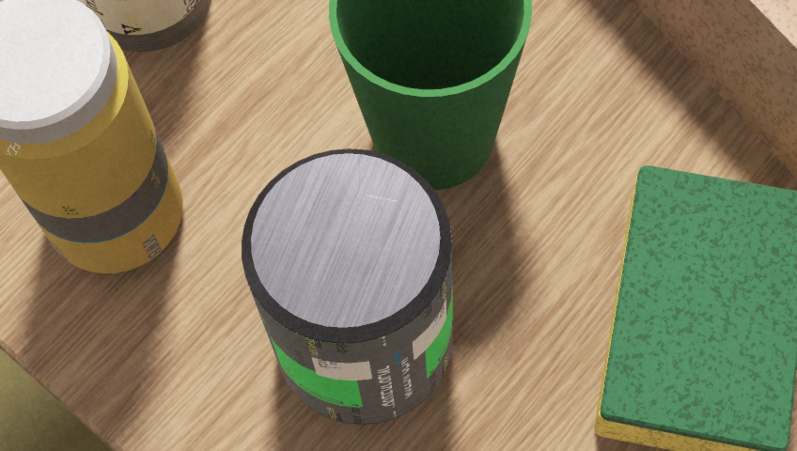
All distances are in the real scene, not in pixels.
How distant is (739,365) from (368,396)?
0.14 meters

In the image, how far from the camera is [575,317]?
574mm

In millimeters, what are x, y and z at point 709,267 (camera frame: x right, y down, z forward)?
(125, 17, 549)

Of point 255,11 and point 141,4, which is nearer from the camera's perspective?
point 141,4

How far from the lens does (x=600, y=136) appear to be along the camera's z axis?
609 millimetres

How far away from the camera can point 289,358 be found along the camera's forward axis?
50.5 cm

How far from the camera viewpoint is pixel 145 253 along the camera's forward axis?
578 millimetres

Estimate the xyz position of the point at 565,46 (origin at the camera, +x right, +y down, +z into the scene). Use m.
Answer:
(0.077, -0.083, 0.628)

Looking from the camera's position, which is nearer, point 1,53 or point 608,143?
point 1,53

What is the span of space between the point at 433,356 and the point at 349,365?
49 mm

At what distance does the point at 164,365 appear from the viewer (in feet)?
1.88

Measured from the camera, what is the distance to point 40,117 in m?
0.47

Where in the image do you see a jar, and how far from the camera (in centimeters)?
[82, 138], 48.5 centimeters

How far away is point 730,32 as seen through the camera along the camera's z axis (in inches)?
22.63

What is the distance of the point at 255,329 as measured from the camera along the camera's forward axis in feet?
1.90

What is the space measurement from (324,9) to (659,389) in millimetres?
242

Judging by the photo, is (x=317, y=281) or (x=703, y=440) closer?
(x=317, y=281)

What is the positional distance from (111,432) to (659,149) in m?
0.27
